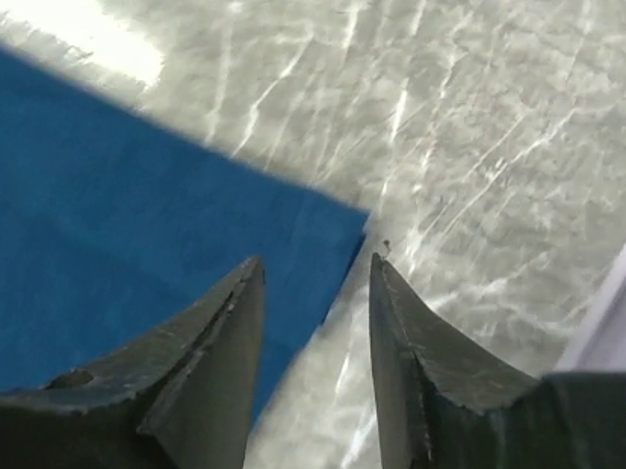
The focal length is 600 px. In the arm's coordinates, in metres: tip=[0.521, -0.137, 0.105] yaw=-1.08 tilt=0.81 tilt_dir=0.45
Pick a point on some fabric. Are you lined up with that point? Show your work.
Fabric: pixel (26, 224)
Where the gripper would land if lowered vertically: (315, 230)
Gap right in the picture: about -0.116 m
Gap up in the picture: about 0.002 m
Picture right, in the arm's axes = (cos(yaw), sin(yaw)) = (cos(-1.08), sin(-1.08)) = (0.471, -0.882)
Picture up, in the arm's axes = (-sin(yaw), cos(yaw)) = (0.882, 0.471)
Move = gap right * picture right + gap up * picture up = -0.116 * (0.471, -0.882) + 0.002 * (0.882, 0.471) = (-0.053, 0.103) m
Goal = tip + move = (0.521, -0.137) + (-0.053, 0.103) = (0.468, -0.034) m
Length of the move = sqrt((-0.053)^2 + 0.103^2) = 0.116 m
Lined up (within 0.02 m)? 0.116 >= 0.02, so no
